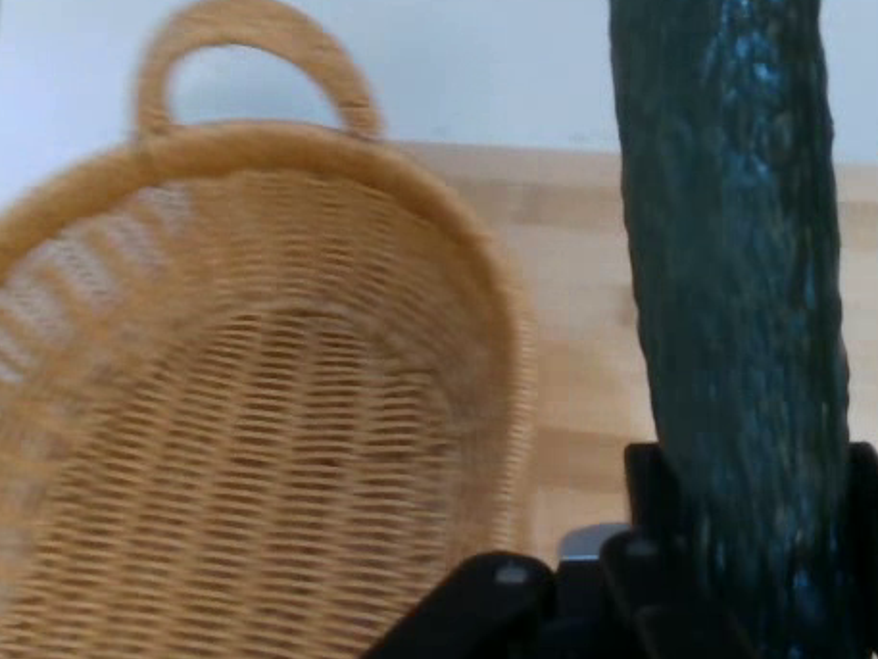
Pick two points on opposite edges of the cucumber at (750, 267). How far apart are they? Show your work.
Real size ≈ 2.8 cm
Opposite edges: (632, 278), (838, 259)
Size in the image = √((838 − 632)² + (278 − 259)²) = 207 px
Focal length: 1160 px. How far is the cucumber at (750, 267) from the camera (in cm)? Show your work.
Distance from the camera = focal length × real size ÷ size in the image = 1160 × 2.8 ÷ 207 = 15.7 cm
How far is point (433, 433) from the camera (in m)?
0.459
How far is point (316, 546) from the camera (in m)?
0.448
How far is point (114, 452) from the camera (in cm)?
49.5
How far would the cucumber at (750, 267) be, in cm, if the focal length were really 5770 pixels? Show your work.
Distance from the camera = focal length × real size ÷ size in the image = 5770 × 2.8 ÷ 207 = 78.0 cm
